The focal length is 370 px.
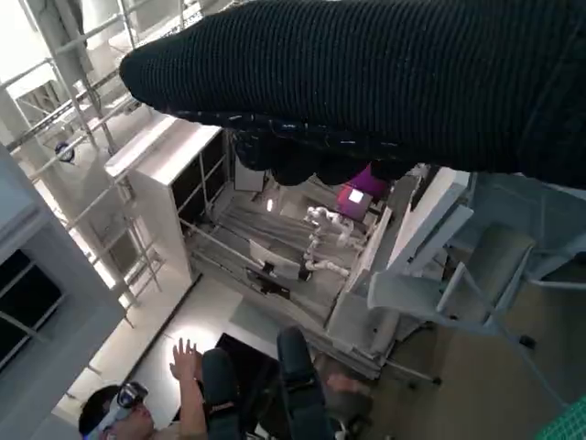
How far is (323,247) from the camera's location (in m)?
4.838

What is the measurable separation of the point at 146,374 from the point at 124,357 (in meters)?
0.313

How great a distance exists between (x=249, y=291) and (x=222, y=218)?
1224 mm

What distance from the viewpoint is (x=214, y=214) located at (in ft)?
17.366

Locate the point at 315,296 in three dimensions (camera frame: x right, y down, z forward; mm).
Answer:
(300, 989, 4686)

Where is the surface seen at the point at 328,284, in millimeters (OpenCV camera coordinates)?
(472, 855, 4785)

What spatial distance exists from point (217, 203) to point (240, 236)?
25.17 inches

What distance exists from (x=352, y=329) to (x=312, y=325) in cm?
136.7

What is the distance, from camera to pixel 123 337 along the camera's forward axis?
14.109 ft

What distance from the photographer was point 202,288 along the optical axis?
188.50 inches

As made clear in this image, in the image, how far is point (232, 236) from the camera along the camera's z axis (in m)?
5.185

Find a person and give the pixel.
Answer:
[192,403]

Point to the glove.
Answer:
(385, 82)

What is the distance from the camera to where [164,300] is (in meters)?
4.591

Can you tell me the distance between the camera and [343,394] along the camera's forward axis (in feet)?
13.503

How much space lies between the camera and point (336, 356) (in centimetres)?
429.1
